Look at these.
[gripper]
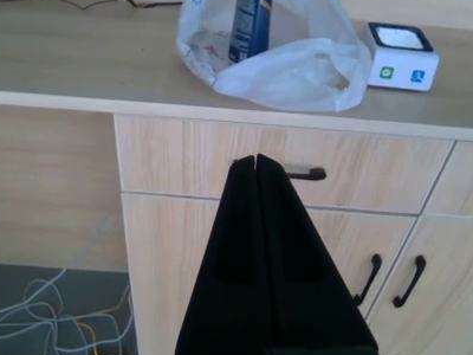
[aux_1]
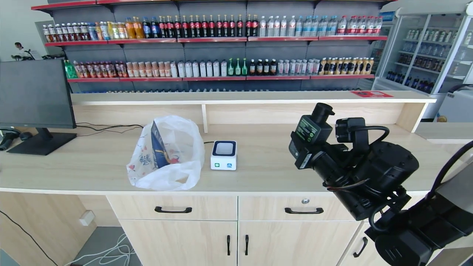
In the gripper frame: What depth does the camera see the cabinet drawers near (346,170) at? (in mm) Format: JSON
{"estimate_mm": 541}
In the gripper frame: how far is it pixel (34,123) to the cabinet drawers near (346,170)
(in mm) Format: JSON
{"estimate_mm": 866}
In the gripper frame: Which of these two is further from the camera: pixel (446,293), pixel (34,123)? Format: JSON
{"estimate": "pixel (34,123)"}
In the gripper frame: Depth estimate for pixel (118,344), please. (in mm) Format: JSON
{"estimate_mm": 1186}
